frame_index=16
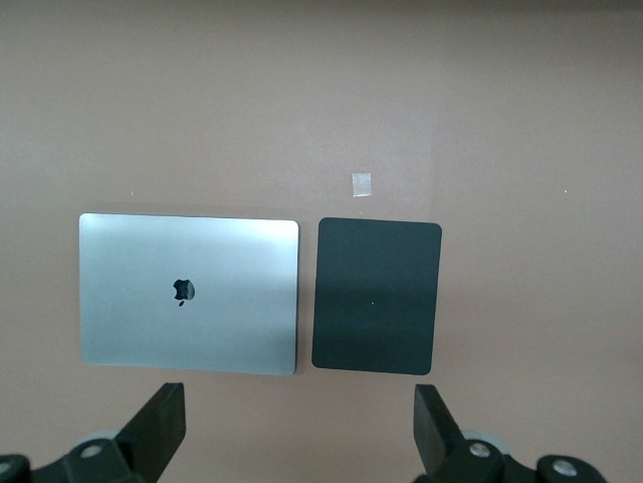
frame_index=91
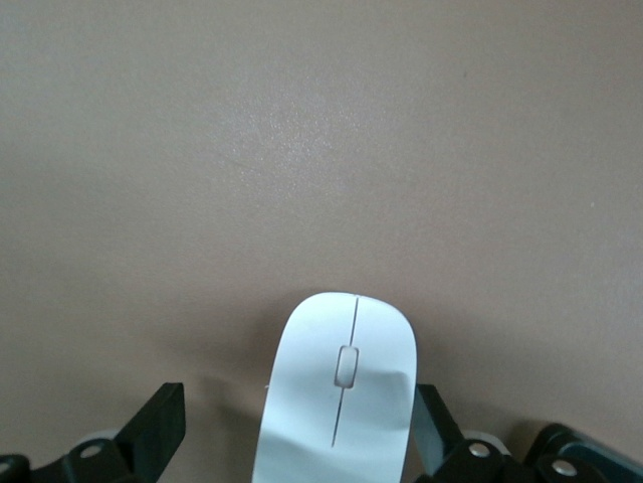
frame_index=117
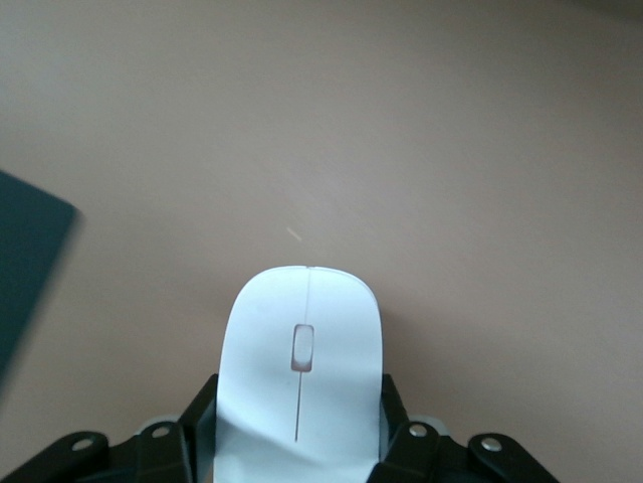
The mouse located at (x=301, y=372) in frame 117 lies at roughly 5.3 inches from the camera.
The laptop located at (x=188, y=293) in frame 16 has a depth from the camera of 20.8 inches.
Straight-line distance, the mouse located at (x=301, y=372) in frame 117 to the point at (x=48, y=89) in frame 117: 12.4 inches.
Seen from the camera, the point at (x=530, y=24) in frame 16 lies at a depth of 19.3 inches.
